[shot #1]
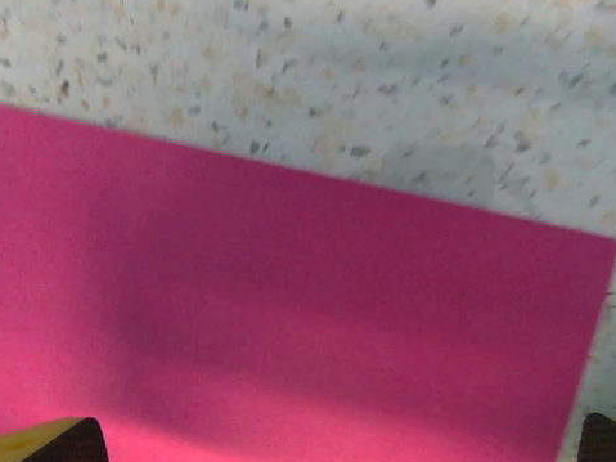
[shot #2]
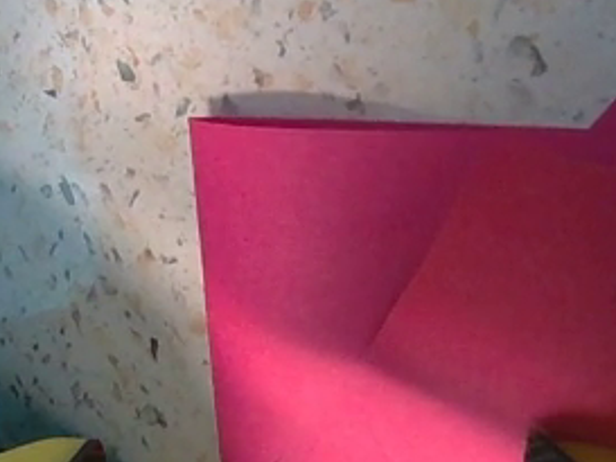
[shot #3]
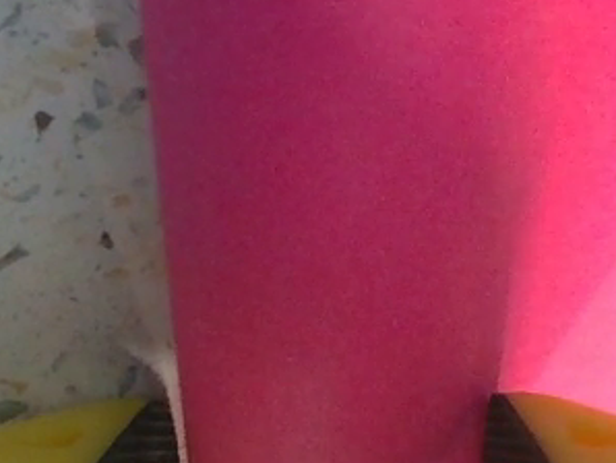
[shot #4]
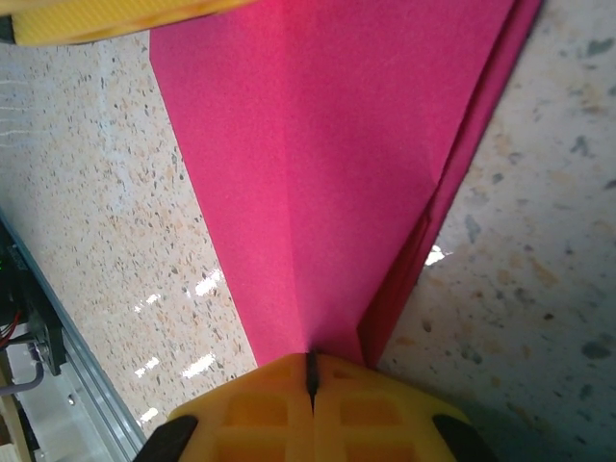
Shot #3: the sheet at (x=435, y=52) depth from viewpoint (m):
0.084
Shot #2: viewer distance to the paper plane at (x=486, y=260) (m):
0.091
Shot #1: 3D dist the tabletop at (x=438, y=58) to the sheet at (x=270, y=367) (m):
0.070
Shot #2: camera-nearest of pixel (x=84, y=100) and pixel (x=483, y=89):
pixel (x=483, y=89)
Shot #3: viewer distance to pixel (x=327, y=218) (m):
0.087
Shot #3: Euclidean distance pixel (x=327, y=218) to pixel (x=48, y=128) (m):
0.030
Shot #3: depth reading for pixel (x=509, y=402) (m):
0.087
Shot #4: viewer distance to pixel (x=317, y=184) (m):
0.078
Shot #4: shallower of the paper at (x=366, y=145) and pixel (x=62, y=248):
paper at (x=366, y=145)
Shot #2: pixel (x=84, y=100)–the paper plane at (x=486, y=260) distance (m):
0.073
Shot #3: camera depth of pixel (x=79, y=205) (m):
0.080
